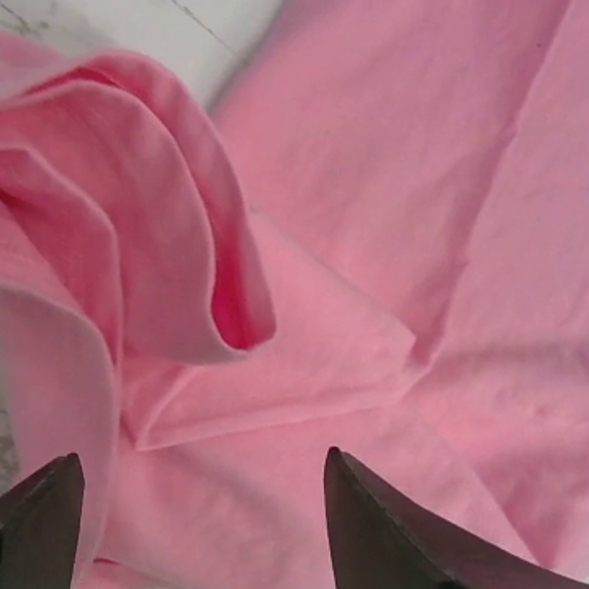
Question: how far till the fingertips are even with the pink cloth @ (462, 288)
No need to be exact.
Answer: The pink cloth @ (462, 288) is 12 centimetres ahead.

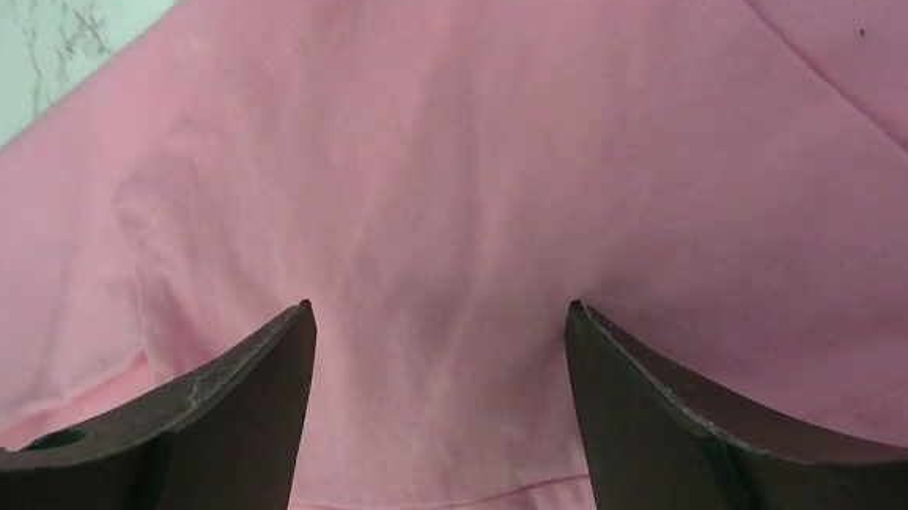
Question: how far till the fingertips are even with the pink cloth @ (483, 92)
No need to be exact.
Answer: The pink cloth @ (483, 92) is 5 centimetres ahead.

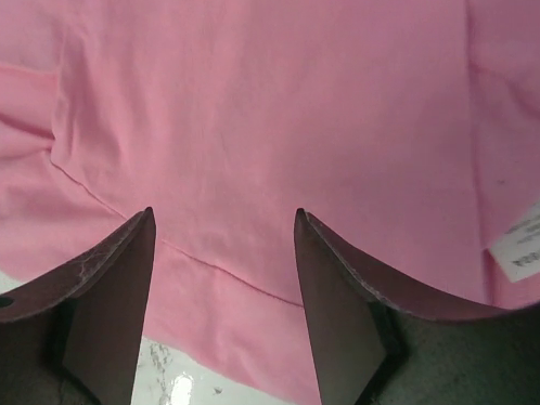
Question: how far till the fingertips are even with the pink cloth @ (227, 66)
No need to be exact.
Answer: The pink cloth @ (227, 66) is 9 centimetres ahead.

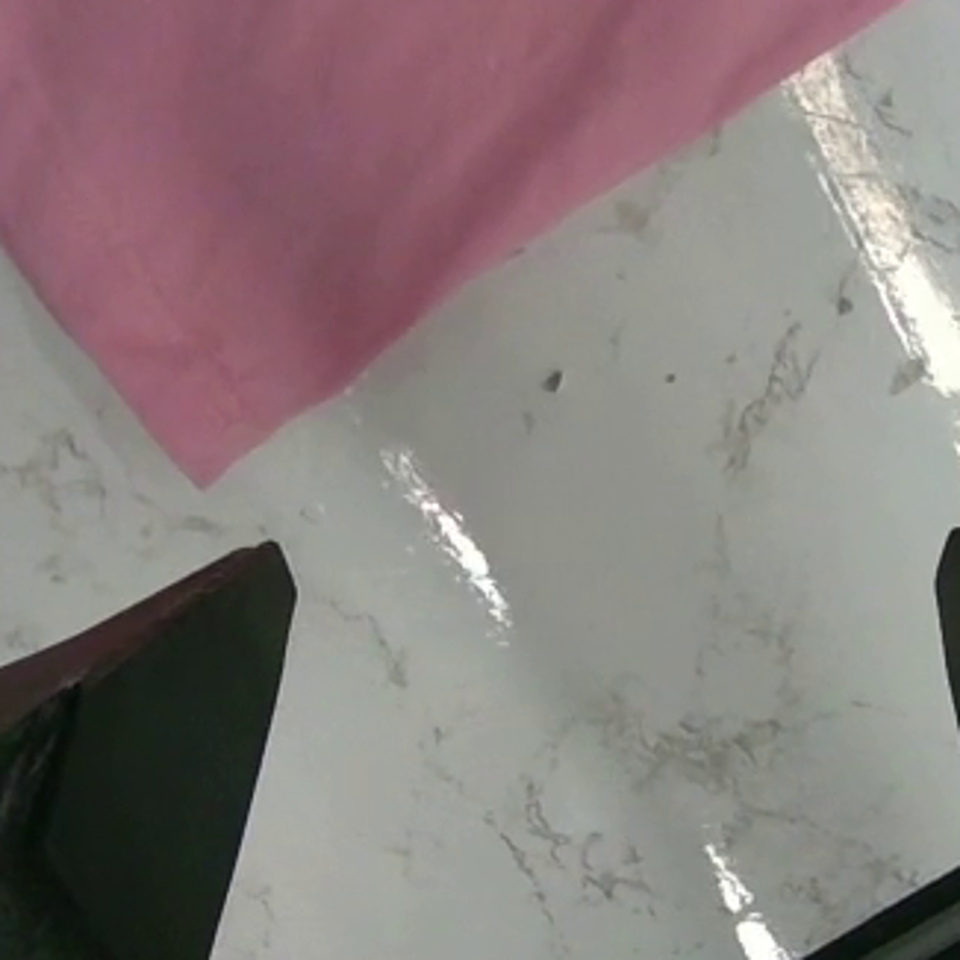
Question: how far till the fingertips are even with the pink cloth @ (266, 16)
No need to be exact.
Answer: The pink cloth @ (266, 16) is 14 centimetres ahead.

